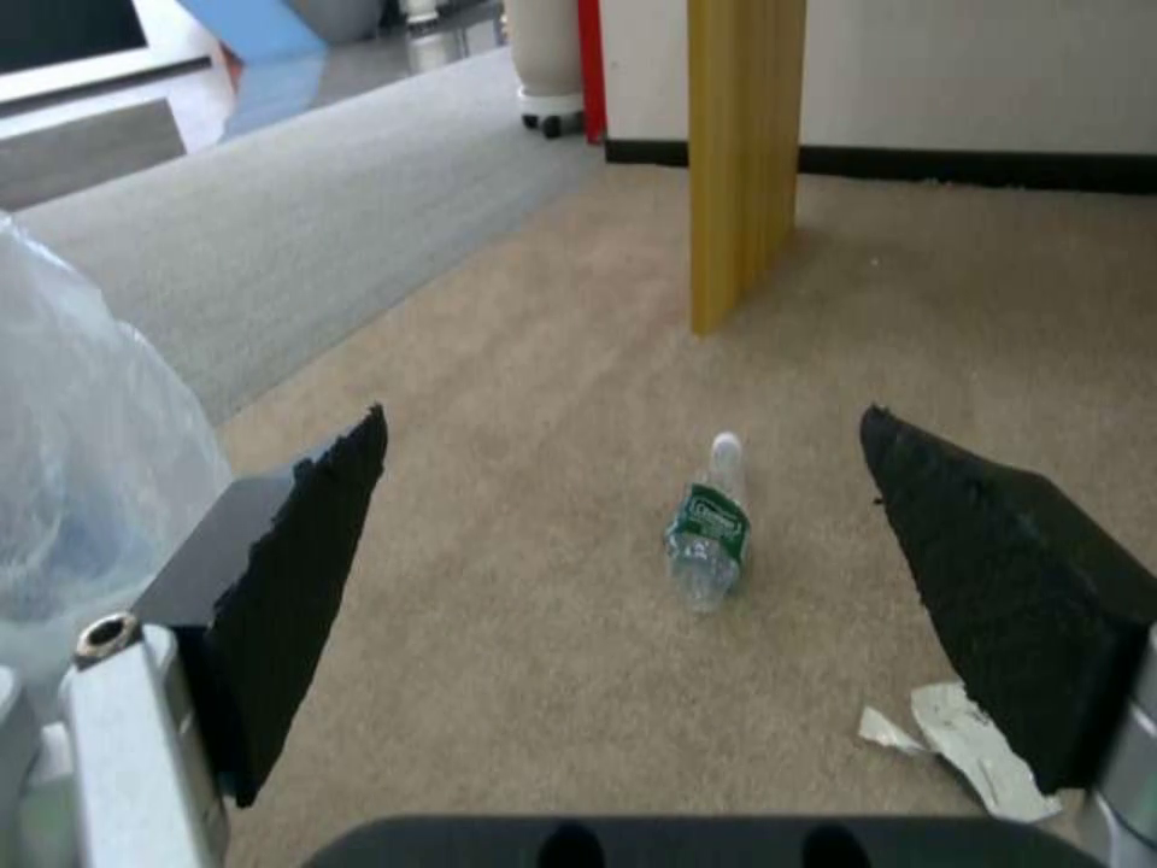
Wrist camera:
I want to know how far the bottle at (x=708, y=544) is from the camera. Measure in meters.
0.497 m

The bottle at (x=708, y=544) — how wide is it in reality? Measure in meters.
0.071 m

